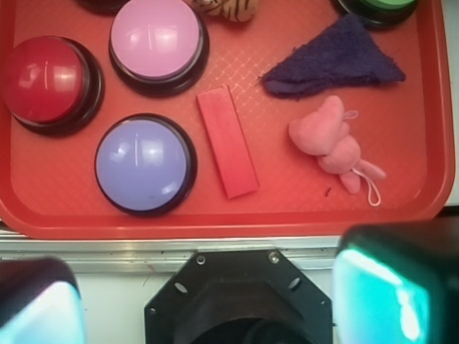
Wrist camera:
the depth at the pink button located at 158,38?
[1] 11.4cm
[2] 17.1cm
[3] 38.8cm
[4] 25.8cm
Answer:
4
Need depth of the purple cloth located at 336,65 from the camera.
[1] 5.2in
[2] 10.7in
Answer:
2
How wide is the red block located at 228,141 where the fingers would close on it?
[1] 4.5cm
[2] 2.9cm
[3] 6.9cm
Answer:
2
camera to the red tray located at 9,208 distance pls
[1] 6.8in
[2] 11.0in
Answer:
2
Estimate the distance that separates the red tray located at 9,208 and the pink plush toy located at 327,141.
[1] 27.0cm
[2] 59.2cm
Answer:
1
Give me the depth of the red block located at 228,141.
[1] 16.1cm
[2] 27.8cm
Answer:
2
